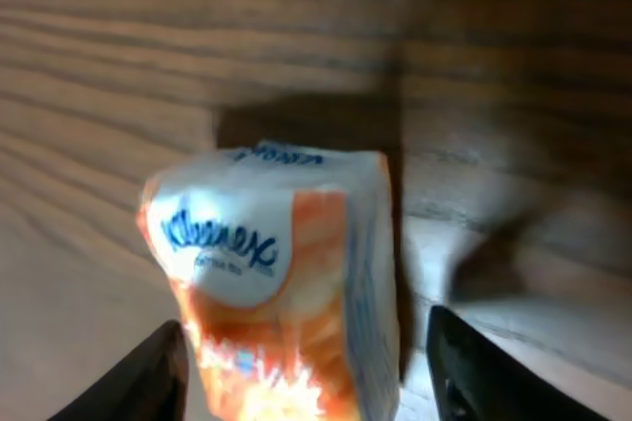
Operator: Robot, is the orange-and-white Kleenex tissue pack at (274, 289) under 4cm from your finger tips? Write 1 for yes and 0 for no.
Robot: 1
